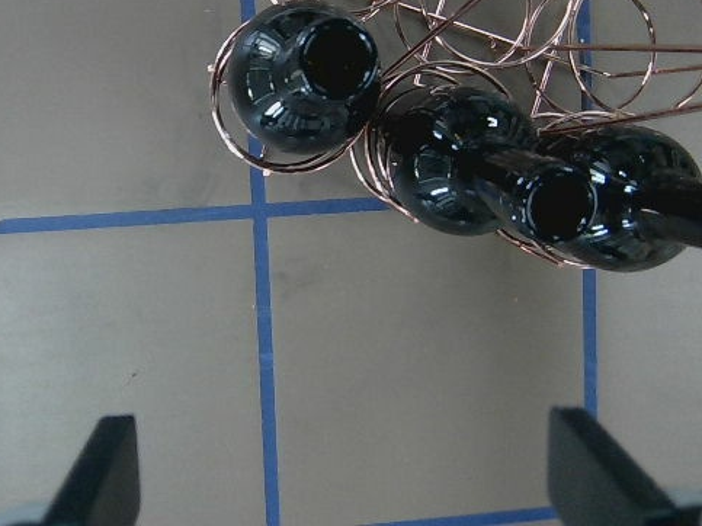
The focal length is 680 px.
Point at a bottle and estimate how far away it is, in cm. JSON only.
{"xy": [303, 76], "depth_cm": 21.4}
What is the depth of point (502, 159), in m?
0.260
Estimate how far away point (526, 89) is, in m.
0.477
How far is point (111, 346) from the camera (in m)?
0.468
